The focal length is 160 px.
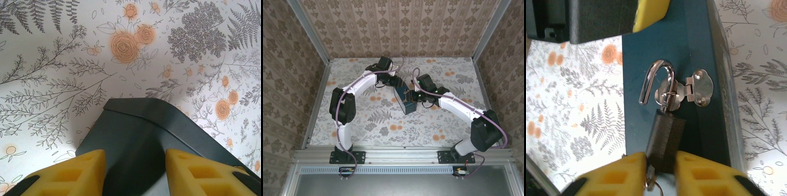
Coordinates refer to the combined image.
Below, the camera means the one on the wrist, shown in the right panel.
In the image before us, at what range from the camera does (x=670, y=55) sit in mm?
110

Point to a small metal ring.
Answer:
(650, 185)

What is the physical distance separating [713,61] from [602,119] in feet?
0.868

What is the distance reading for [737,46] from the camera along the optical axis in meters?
0.208

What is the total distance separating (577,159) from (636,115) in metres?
0.287

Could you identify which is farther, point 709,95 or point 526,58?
point 526,58

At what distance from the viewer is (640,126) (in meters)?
0.117

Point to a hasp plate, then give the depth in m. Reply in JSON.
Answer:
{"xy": [701, 87], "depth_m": 0.098}

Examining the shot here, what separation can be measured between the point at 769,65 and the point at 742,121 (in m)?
0.074

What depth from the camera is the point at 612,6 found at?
0.081 meters

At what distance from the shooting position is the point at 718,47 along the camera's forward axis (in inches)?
4.37

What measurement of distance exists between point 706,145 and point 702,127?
1.1 cm

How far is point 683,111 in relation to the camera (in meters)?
0.105

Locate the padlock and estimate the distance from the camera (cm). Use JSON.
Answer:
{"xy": [664, 137], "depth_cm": 8.5}

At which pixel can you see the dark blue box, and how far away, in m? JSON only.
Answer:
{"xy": [644, 49], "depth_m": 0.122}

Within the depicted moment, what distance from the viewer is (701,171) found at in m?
0.071

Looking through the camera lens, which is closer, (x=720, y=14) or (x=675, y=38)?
(x=675, y=38)

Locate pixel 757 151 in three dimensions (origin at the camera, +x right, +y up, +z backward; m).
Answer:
(0.118, -0.062, -0.185)

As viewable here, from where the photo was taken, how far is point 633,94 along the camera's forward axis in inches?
4.84

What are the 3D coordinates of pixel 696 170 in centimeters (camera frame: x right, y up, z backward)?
(1.7, -3.2, -7.1)

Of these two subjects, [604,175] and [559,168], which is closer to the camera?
[604,175]
